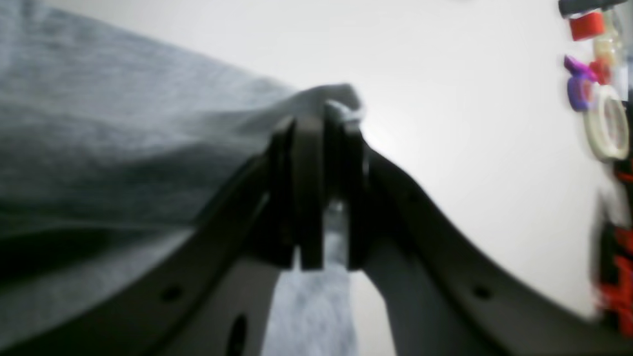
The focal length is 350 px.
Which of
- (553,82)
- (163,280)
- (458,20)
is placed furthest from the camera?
(553,82)

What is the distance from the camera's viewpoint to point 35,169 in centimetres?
13.2

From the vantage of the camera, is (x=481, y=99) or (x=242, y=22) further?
(x=481, y=99)

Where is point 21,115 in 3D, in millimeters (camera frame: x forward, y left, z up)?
(131, 106, 23)

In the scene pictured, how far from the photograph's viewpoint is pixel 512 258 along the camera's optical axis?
340 mm

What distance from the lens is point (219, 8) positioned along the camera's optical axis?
20.0cm

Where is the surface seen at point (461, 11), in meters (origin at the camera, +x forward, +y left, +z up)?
(0.341, -0.144, 0.166)

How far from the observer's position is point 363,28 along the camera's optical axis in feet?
0.859

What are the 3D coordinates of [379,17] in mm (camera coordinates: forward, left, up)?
(273, -49, 126)

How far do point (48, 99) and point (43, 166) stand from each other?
0.091ft

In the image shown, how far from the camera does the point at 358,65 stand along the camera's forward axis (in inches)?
9.96

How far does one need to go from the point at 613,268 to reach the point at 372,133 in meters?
0.429

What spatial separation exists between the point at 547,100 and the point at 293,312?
417 millimetres

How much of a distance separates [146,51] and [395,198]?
0.499ft

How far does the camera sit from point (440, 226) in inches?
2.85

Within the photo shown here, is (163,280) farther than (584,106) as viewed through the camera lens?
No

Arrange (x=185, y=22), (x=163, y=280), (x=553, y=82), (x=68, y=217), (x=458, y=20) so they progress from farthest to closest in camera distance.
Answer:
(x=553, y=82) → (x=458, y=20) → (x=185, y=22) → (x=68, y=217) → (x=163, y=280)

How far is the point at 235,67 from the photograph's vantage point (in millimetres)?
199

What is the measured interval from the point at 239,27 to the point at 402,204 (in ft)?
0.557

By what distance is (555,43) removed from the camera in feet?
1.534

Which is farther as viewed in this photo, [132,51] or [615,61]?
[615,61]

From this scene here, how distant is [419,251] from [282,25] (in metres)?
0.196

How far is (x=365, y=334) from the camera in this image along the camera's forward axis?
22.8 centimetres
